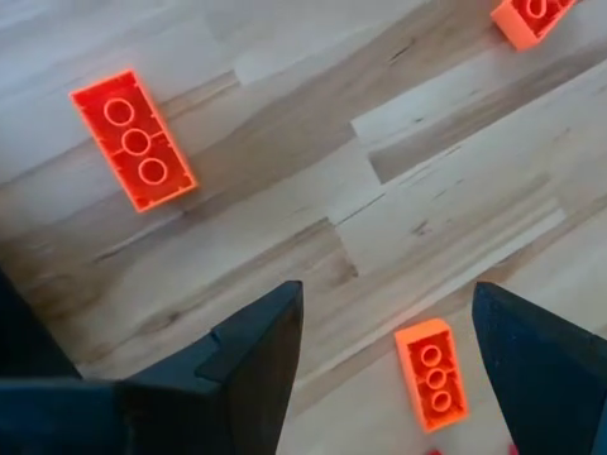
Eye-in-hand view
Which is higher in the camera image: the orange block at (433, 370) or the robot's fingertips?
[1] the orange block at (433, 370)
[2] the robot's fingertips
[2] the robot's fingertips

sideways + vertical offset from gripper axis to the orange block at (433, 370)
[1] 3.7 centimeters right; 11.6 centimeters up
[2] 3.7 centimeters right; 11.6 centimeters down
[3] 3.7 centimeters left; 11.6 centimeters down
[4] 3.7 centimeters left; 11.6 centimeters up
[2] 3.7 centimeters right; 11.6 centimeters down

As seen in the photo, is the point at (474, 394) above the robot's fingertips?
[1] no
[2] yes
[1] no

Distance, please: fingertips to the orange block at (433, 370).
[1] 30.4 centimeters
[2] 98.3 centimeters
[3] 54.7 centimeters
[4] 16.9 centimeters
[4] 16.9 centimeters

